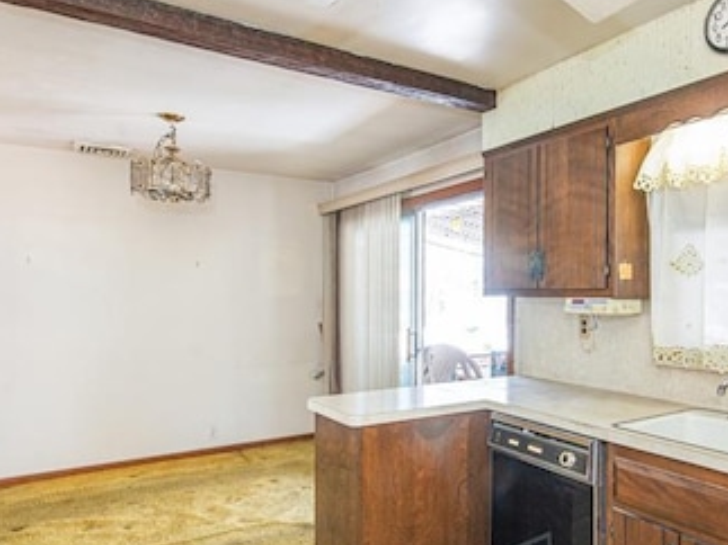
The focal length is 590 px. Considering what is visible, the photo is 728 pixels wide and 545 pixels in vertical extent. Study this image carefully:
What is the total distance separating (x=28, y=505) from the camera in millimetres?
4331

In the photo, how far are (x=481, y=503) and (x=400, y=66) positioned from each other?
2.12 m

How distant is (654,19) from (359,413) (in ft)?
6.63

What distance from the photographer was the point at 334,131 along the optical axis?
419cm

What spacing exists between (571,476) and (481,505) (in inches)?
23.1

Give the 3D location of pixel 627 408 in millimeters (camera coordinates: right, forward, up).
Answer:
(1073, 2208, -553)

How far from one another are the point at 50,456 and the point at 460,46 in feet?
14.0

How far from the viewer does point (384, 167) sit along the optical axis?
202 inches

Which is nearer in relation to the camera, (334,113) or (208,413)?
(334,113)

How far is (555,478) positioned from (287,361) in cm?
387

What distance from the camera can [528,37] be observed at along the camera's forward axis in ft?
8.59

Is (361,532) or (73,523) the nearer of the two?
(361,532)

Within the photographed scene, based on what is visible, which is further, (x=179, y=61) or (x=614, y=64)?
(x=179, y=61)

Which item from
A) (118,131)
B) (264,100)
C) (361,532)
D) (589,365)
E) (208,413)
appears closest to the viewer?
(361,532)

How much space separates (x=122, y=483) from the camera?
471cm

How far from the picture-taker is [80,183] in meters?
5.11

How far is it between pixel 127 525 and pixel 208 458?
4.68 feet

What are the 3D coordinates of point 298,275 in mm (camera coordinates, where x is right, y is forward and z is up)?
(-537, 5798, -45)

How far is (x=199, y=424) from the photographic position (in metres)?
5.38

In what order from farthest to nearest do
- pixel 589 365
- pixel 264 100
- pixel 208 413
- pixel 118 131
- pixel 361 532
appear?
pixel 208 413 > pixel 118 131 > pixel 264 100 > pixel 589 365 > pixel 361 532

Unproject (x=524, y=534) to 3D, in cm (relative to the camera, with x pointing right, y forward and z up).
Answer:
(67, 230, -108)

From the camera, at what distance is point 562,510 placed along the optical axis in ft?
6.83

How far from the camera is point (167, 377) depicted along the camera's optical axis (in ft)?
17.4
